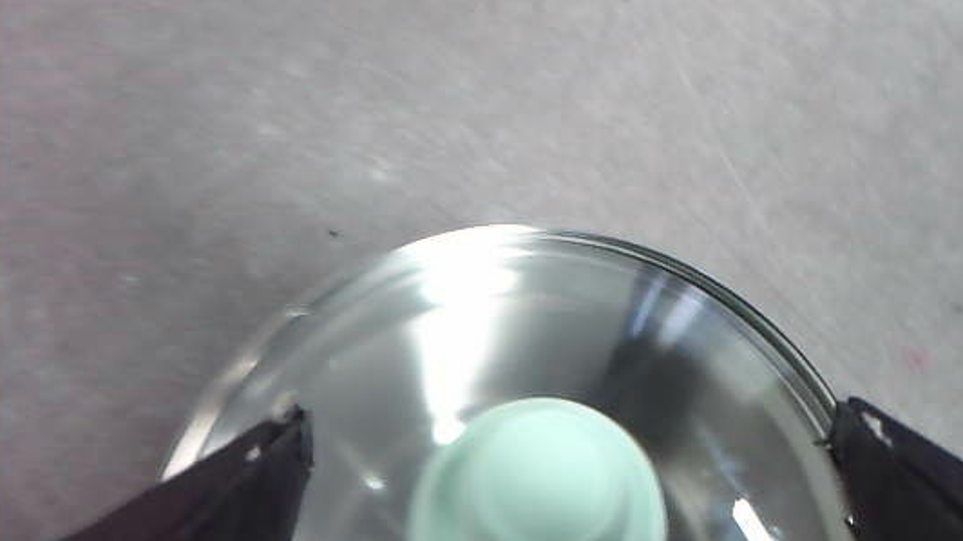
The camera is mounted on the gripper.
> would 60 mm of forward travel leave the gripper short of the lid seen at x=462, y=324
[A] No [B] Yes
B
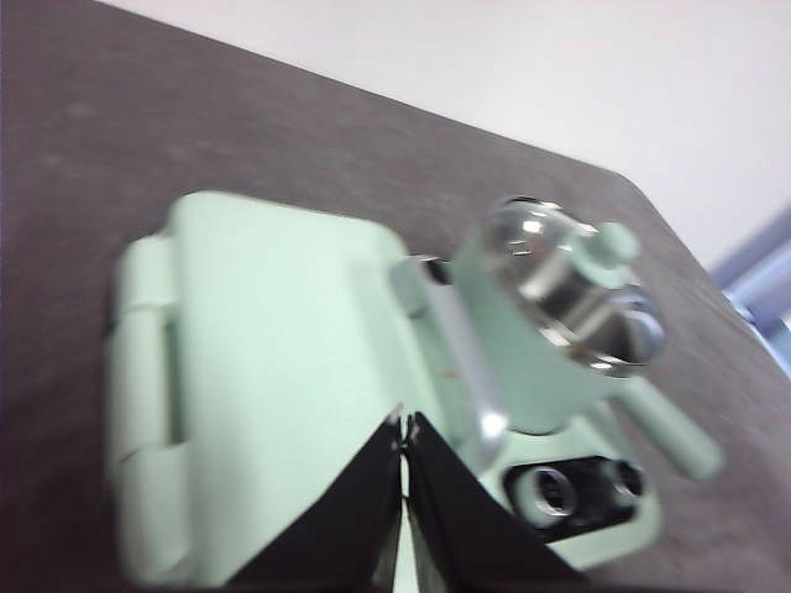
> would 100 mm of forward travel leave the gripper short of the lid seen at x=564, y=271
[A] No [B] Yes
B
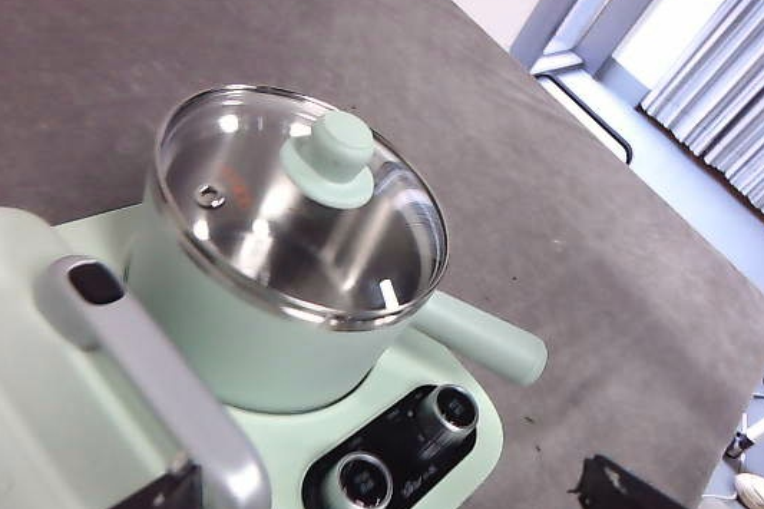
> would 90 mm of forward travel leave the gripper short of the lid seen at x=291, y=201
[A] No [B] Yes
B
